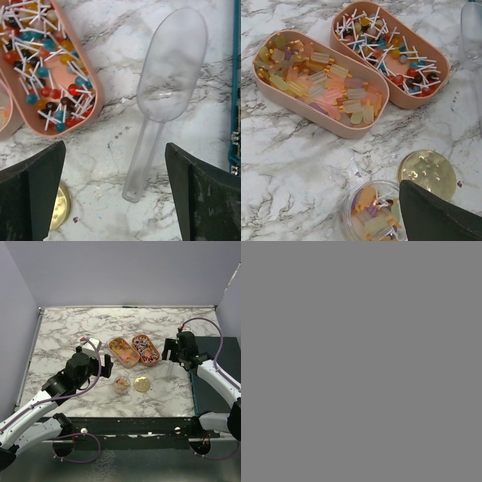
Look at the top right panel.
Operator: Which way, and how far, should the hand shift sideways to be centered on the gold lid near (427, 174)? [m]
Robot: right by 0.144 m
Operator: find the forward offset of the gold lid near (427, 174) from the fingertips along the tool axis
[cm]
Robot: about 14.0 cm
